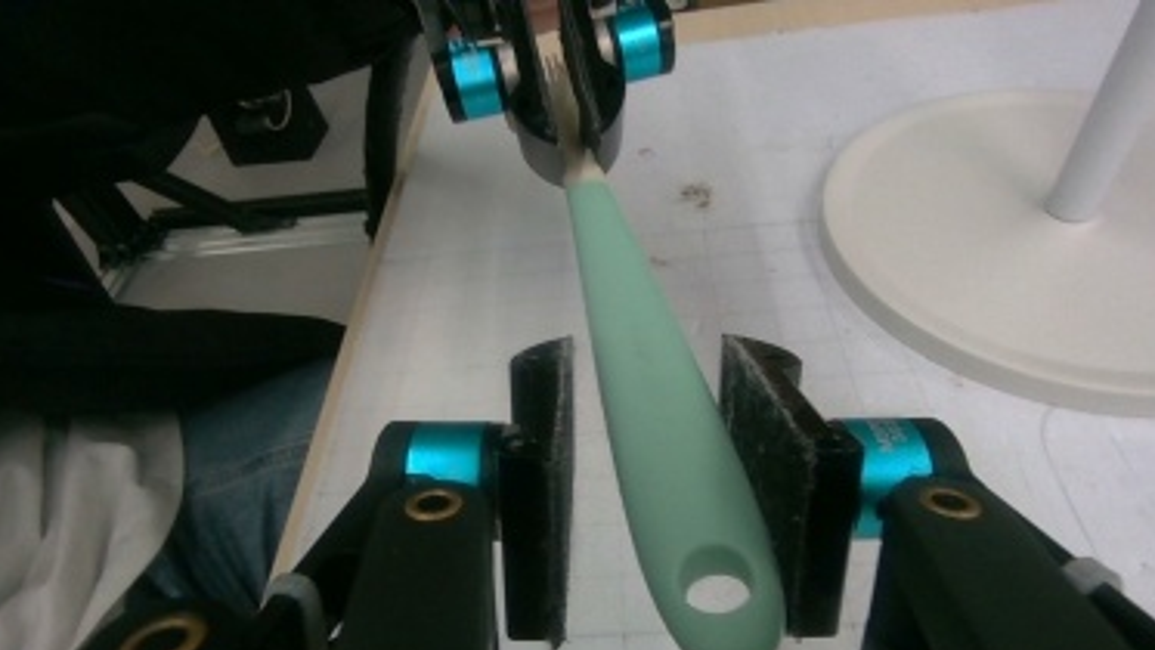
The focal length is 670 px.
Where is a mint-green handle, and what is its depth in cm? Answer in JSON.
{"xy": [692, 506], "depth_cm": 7.8}
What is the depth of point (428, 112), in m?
0.457
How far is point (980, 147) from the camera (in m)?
0.334
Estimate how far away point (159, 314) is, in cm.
35.4
